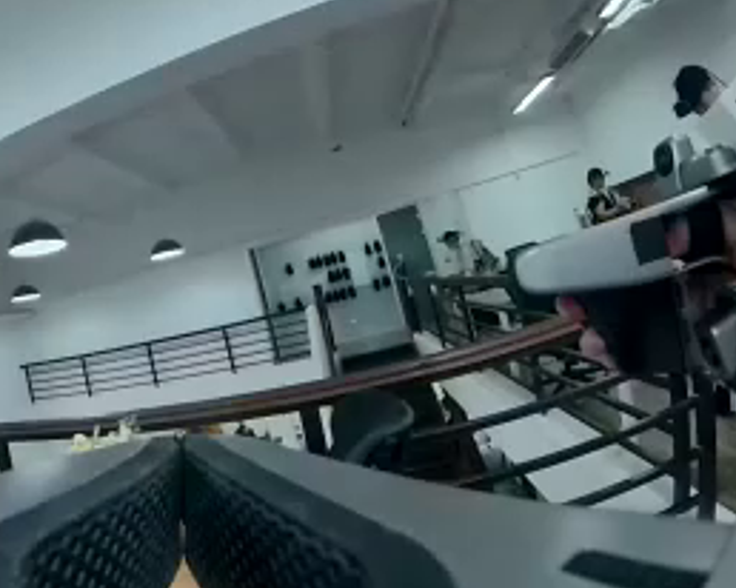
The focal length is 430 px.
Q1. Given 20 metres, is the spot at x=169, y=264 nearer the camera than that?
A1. yes

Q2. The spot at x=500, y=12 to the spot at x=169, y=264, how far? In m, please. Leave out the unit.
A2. 6.33

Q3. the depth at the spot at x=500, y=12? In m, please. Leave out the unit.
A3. 4.69

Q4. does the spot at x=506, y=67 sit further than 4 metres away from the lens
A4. yes

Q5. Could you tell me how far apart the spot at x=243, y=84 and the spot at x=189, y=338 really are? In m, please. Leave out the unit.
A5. 4.65

